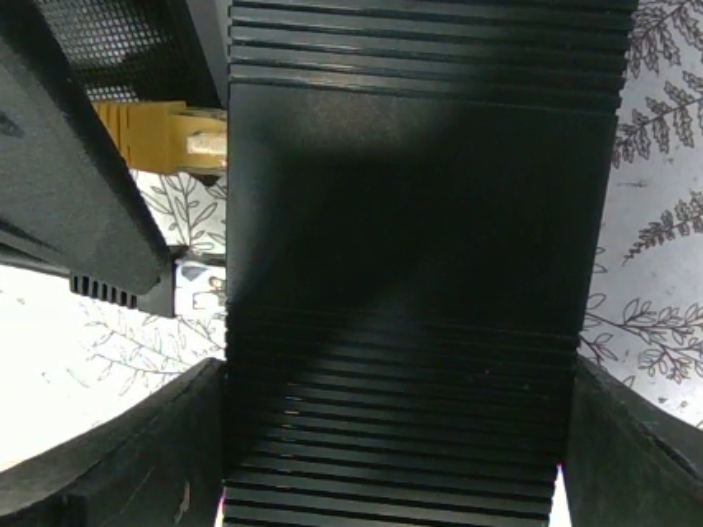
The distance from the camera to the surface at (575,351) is 5.0 inches.
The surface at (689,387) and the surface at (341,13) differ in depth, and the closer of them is the surface at (341,13).
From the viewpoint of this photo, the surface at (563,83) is 4.5 inches away.
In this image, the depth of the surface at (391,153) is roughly 4.7 inches.
